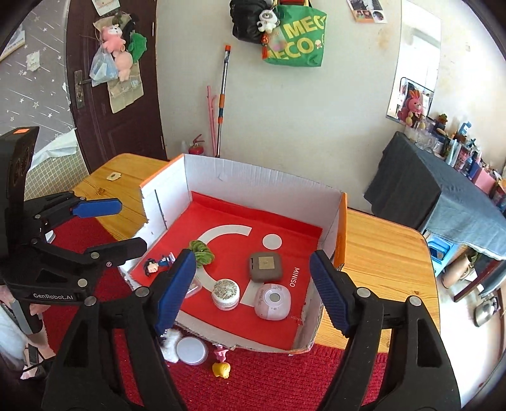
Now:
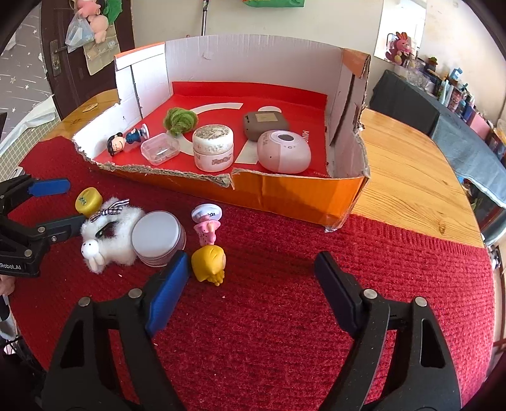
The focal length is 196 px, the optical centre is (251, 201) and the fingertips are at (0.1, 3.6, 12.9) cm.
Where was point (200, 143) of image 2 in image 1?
[216, 300]
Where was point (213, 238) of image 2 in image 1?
[224, 359]
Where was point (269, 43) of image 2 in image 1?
[278, 179]
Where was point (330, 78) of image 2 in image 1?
[327, 215]
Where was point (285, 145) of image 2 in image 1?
[272, 307]
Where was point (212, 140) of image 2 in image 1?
[225, 300]
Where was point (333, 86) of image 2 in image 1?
[329, 221]
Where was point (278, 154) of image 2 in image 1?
[266, 314]
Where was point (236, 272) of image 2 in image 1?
[235, 372]
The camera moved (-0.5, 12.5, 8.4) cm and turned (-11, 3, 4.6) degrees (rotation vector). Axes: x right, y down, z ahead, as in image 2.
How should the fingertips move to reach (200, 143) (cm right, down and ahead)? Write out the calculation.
Same point in image 1: (216, 300)
Lens distortion: too large to triangulate
Depth ≈ 14.6 cm
Right of the camera ≈ -4.1 cm
Down from the camera ≈ -4.6 cm
From the fingertips = (right, down, depth) - fingertips = (-4.1, -4.6, 14.6) - (0.1, 3.6, 12.9) = (-4.2, -8.2, 1.7) cm
Would closing now pinch that exact spot? no
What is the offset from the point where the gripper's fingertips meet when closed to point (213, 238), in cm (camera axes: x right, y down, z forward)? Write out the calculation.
Same point in image 1: (224, 359)
Lens distortion: too large to triangulate
Depth ≈ 11.5 cm
Right of the camera = (x - centre x) * depth / focal length = (213 - 251) * 11.5 / 196 = -2.2 cm
Down from the camera = (y - centre y) * depth / focal length = (238 - 201) * 11.5 / 196 = 2.2 cm
From the fingertips = (right, down, depth) - fingertips = (-2.2, 2.2, 11.5) - (0.1, 3.6, 12.9) = (-2.3, -1.4, -1.4) cm
Would closing now pinch that exact spot? maybe
